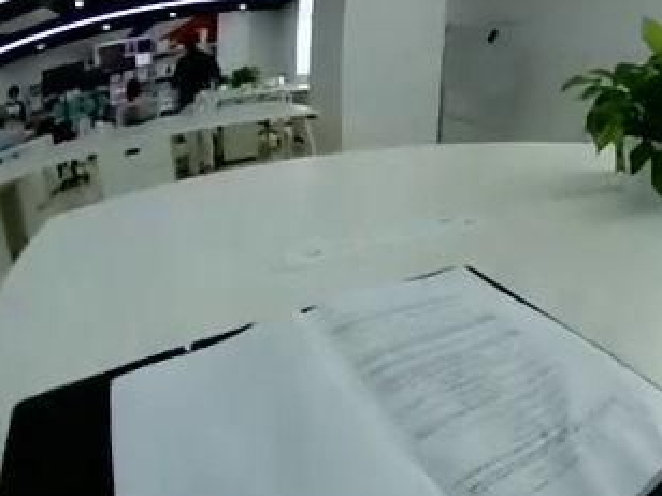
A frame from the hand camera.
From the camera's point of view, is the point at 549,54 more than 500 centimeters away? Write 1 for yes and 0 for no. 0
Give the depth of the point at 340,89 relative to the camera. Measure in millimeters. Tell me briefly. The camera is separated from the point at 340,89 by 2723 millimeters.
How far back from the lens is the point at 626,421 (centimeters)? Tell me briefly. The point at 626,421 is at a depth of 23.1 centimeters.
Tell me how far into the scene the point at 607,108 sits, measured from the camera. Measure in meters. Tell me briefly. The camera is separated from the point at 607,108 by 0.744 meters.
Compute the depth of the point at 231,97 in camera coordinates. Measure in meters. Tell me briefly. The camera sees the point at 231,97 at a depth of 4.506 meters.
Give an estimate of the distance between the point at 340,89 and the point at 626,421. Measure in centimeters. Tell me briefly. The point at 340,89 and the point at 626,421 are 273.0 centimeters apart.
